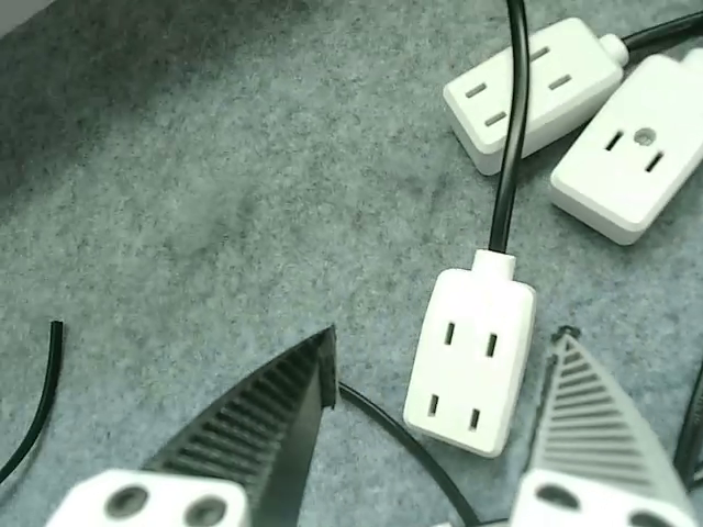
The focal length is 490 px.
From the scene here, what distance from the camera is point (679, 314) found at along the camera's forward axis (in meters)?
0.143

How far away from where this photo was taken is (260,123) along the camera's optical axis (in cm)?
21.0

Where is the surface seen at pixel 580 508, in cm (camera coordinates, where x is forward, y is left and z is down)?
(7.0, -3.2, 3.4)

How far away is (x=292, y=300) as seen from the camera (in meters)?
0.187

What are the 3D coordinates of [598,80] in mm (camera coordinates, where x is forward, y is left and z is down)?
(146, -72, -54)

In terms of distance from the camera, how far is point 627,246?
0.498ft

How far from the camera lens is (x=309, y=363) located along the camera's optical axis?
113mm

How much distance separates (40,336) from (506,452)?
0.208 metres

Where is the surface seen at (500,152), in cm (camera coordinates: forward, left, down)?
(15.3, -4.6, -3.4)

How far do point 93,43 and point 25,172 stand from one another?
7.6 centimetres

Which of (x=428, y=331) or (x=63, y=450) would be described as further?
(x=63, y=450)

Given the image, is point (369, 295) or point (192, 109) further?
point (192, 109)

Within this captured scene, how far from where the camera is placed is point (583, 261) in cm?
15.5

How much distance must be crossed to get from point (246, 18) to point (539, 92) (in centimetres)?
14.2

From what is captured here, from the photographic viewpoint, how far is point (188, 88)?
0.749ft

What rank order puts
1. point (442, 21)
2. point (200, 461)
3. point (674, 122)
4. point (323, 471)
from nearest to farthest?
point (200, 461)
point (674, 122)
point (323, 471)
point (442, 21)

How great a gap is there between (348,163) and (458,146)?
0.138 feet

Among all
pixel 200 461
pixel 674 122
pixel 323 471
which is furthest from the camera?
pixel 323 471

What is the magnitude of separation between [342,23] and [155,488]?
7.43 inches

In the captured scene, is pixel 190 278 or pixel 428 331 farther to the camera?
pixel 190 278

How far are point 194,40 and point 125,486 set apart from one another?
214 millimetres

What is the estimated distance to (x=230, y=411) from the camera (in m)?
0.096

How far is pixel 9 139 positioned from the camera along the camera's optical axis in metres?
0.267
